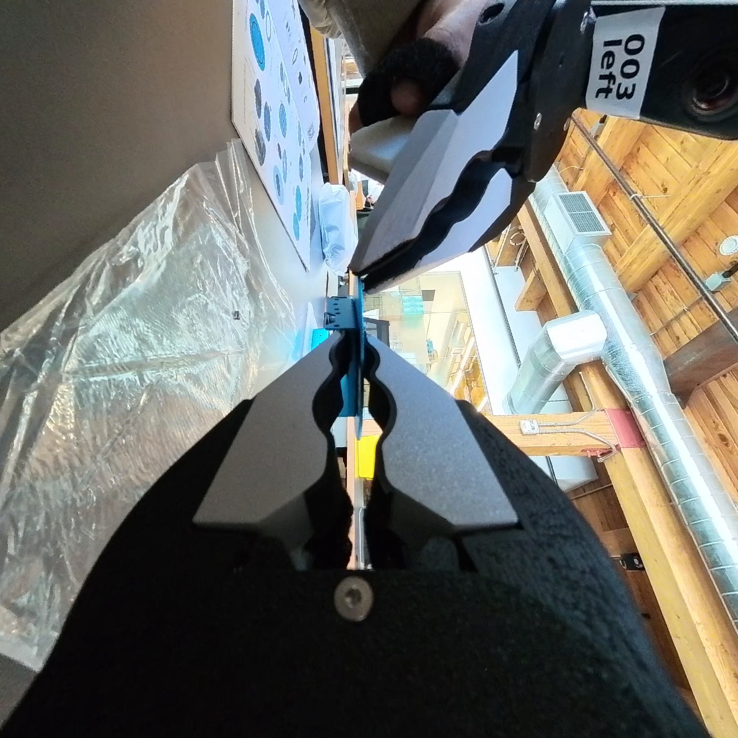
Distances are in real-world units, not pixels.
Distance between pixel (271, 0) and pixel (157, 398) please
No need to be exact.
45 cm

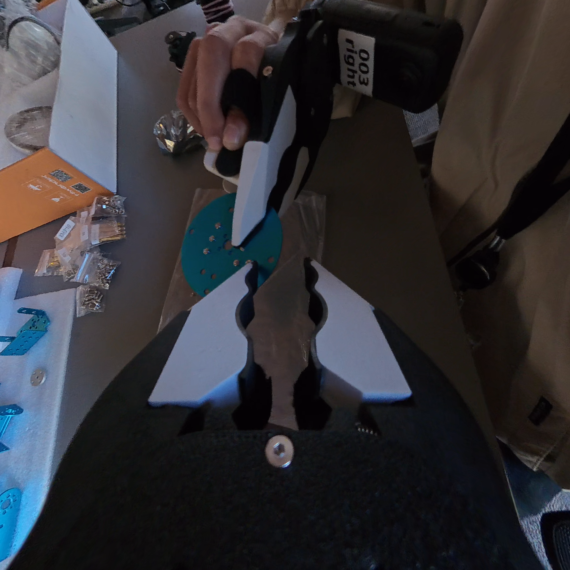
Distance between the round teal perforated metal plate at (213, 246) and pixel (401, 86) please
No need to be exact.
17 cm

